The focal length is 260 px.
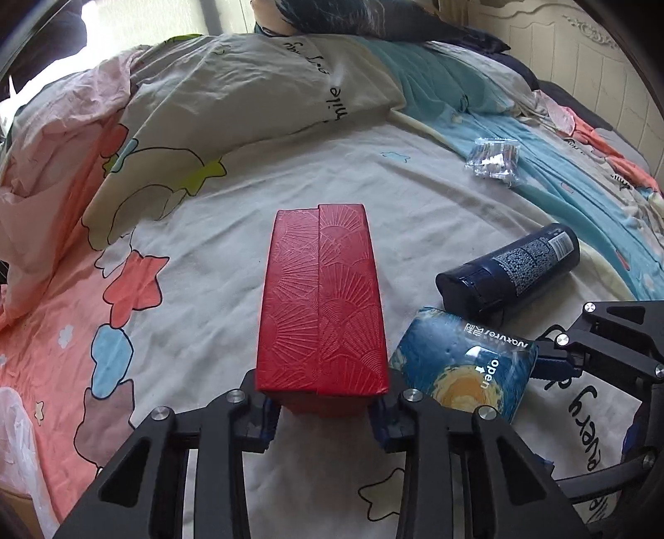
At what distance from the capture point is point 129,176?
208mm

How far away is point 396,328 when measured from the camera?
0.131 meters

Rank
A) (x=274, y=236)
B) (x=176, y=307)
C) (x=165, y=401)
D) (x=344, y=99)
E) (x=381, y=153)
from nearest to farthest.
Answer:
(x=274, y=236) < (x=165, y=401) < (x=176, y=307) < (x=381, y=153) < (x=344, y=99)

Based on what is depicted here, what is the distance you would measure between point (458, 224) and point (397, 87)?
25.3 cm

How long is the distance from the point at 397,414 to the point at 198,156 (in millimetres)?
301

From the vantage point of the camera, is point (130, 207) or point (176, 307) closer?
point (176, 307)

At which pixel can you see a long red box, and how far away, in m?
[322, 307], 0.070 m

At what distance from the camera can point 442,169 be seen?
209mm

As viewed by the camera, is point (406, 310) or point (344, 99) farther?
point (344, 99)

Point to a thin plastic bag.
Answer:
(17, 448)

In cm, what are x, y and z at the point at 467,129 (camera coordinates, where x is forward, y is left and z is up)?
(26.3, -20.1, 21.3)

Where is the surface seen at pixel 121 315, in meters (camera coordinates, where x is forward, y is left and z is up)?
(0.158, 0.161, -0.025)

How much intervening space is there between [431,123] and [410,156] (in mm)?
122

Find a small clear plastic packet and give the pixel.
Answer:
(494, 159)

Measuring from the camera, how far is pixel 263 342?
6.7 cm

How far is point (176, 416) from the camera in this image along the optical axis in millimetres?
68

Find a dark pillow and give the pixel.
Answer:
(374,20)

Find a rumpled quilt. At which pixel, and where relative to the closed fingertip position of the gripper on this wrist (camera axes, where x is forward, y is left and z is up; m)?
(208,104), offset (0.071, 0.121, 0.227)

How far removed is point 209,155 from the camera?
245mm

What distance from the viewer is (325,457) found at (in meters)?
0.099

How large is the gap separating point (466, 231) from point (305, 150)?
0.604 ft

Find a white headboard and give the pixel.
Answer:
(581, 49)

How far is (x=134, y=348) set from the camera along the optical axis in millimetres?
140
